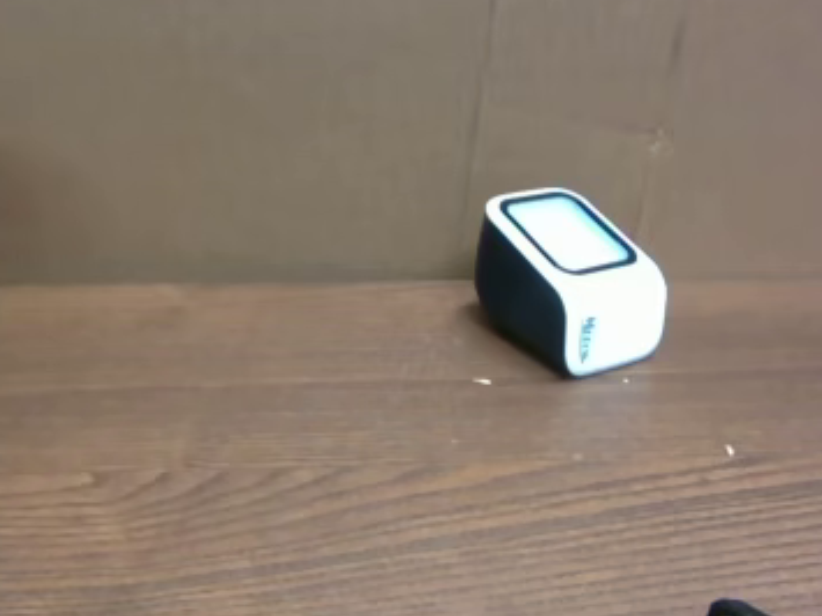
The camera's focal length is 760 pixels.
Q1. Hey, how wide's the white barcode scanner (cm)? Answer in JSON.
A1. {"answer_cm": 10}

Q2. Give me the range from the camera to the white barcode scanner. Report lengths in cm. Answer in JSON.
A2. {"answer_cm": 47}

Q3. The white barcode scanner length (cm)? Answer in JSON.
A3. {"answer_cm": 14}

